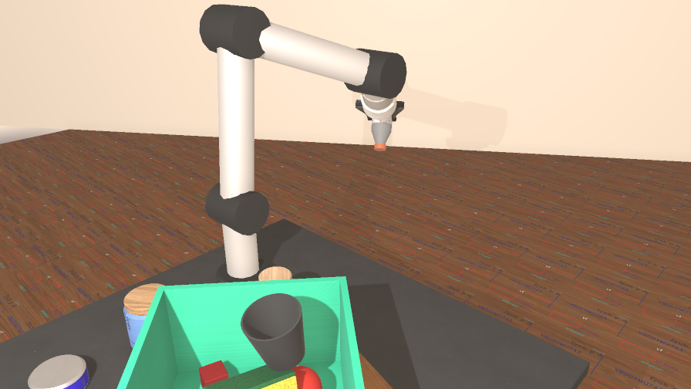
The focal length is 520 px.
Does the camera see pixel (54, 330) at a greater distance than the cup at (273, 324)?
yes

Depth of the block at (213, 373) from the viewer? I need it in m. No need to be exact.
approx. 0.84 m

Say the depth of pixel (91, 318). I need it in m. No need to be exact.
approx. 1.03 m

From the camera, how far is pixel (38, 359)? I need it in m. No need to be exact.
approx. 0.93 m

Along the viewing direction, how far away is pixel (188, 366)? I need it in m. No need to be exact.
approx. 0.89 m

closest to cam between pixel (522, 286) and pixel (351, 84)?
pixel (351, 84)

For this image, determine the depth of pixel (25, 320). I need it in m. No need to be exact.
approx. 2.28 m

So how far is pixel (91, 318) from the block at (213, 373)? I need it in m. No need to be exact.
approx. 0.35 m

